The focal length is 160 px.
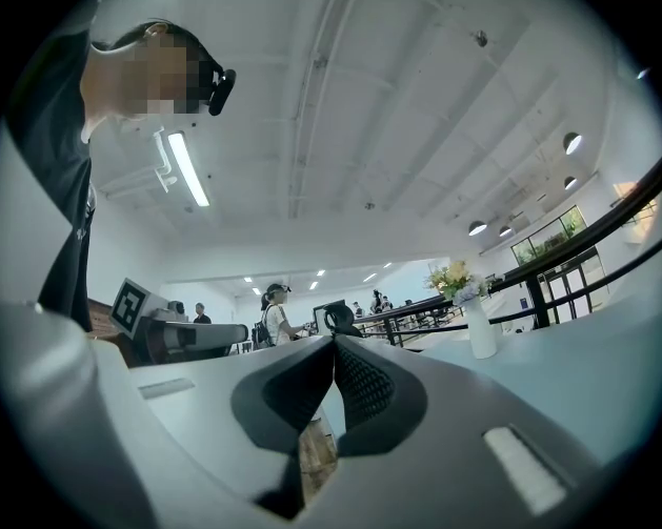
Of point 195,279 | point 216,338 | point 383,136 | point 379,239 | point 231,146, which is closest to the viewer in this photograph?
point 216,338

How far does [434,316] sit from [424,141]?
4239 mm

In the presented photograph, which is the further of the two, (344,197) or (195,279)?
(344,197)

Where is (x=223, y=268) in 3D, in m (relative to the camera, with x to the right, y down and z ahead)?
(-2.154, 0.092, 2.871)

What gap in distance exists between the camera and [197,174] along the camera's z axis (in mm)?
1477

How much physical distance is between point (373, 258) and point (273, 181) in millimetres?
2740

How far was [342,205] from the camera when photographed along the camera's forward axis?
3718 mm

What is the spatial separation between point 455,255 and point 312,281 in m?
4.98

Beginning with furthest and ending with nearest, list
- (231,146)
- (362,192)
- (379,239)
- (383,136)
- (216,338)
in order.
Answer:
(379,239), (362,192), (383,136), (231,146), (216,338)

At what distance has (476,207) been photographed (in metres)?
3.93

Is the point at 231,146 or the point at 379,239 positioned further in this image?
the point at 379,239

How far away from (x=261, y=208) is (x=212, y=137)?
1.71 m

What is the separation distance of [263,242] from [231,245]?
701 mm

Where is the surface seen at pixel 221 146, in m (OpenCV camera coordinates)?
(-1.589, -1.686, 1.716)

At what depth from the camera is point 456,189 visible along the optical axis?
11.298 feet

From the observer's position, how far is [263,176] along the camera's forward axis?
2446 mm

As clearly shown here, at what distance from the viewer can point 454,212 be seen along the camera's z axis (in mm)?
4245

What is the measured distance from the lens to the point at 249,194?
2701 millimetres

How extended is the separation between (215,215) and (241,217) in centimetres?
56.3

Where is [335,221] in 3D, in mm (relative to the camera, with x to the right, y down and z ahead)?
(100, -1049, 3786)

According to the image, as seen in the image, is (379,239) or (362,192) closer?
(362,192)

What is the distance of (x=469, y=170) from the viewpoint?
112.36 inches

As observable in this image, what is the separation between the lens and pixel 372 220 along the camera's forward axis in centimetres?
405.7
